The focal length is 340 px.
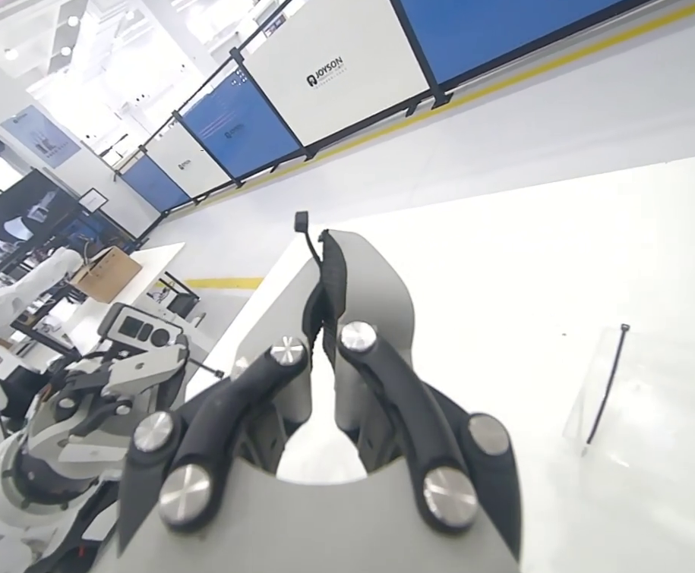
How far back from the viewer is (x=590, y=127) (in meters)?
1.409

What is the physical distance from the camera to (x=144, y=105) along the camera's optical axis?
4652mm

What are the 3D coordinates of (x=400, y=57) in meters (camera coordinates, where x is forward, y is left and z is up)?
(2.209, -0.373, 1.612)

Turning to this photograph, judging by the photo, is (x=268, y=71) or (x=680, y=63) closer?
(x=680, y=63)

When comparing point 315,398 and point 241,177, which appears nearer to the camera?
point 315,398

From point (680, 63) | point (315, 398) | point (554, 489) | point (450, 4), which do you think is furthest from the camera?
point (450, 4)

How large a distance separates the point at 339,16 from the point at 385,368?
9.107 ft

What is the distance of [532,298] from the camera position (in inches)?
14.08

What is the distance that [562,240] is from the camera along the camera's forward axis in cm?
37.6

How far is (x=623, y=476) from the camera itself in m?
0.243

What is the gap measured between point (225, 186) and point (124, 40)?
2.537m

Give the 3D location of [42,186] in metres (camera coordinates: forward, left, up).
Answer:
(3.594, 3.330, 1.116)

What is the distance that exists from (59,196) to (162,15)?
2746mm

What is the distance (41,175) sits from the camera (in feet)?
11.744

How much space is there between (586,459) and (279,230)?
8.277 ft

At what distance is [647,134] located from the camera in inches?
48.65

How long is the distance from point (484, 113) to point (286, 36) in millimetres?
1606

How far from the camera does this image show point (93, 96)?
4.393 meters

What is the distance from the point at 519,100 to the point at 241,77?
231.7cm

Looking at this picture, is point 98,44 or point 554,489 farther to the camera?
point 98,44

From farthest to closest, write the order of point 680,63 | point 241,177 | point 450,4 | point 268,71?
point 241,177 > point 268,71 > point 450,4 > point 680,63

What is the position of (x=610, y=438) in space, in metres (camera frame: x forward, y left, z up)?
(0.258, -0.191, -0.108)

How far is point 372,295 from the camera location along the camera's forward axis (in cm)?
10.2
